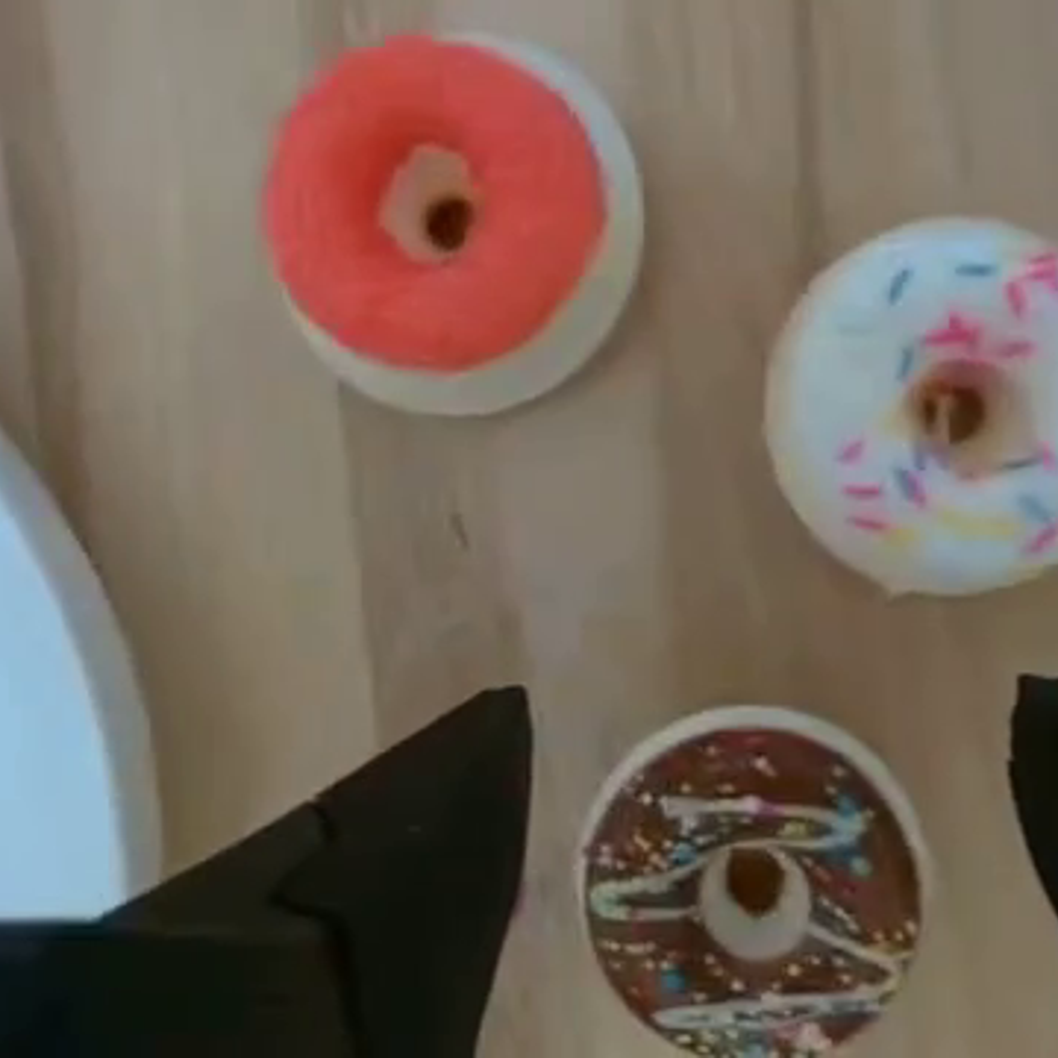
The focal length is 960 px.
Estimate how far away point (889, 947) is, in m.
0.12
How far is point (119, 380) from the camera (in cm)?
14.1
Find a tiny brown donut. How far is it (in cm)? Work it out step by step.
Pixel: (756, 862)
Edge pixels: (580, 881), (921, 881)
Size in pixels = 921 - 580 = 341 px
Real size ~ 4.4 cm
Distance = focal length * real size / size in pixels = 960 * 4.4 / 341 = 12.4 cm
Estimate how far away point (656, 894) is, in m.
0.12
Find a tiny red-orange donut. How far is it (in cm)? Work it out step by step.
Pixel: (415, 92)
Edge pixels: (298, 101), (560, 305)
Size in pixels = sqrt((560 - 298)**2 + (305 - 101)**2) = 332 px
Real size ~ 4.2 cm
Distance = focal length * real size / size in pixels = 960 * 4.2 / 332 = 12.1 cm
